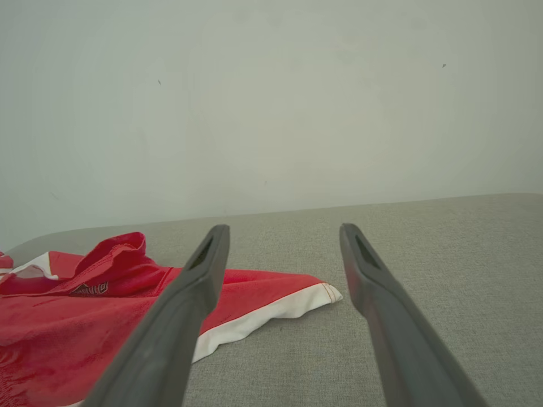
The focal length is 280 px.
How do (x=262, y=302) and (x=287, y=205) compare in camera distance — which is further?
(x=287, y=205)

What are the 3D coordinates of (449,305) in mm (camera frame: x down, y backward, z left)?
(95, -243, -165)

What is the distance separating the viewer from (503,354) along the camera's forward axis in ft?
0.647

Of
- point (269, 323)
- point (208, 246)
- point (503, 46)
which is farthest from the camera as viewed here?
point (503, 46)

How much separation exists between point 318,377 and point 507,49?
0.624 meters

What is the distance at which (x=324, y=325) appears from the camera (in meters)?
0.248

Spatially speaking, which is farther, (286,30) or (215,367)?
(286,30)

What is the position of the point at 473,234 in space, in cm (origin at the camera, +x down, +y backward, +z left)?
(4.0, -33.0, -25.5)

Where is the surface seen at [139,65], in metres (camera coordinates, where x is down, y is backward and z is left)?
(-0.279, -0.573, 0.266)

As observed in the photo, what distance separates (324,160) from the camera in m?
0.598

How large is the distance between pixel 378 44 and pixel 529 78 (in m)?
0.297

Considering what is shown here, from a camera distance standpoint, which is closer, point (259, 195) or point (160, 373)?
point (160, 373)

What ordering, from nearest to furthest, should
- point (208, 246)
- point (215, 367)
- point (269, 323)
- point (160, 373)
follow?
point (160, 373) → point (208, 246) → point (215, 367) → point (269, 323)

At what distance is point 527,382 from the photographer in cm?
17.8

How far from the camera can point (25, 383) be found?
0.209 metres

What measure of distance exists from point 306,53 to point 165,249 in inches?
16.80

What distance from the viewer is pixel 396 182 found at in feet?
1.953

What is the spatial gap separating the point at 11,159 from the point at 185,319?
0.917 meters

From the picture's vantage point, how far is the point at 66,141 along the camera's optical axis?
0.671m

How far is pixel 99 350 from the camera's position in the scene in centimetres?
23.0

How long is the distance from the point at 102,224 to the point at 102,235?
28.7cm

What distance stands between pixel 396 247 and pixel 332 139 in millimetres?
313

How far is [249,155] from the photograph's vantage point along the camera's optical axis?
24.33 inches
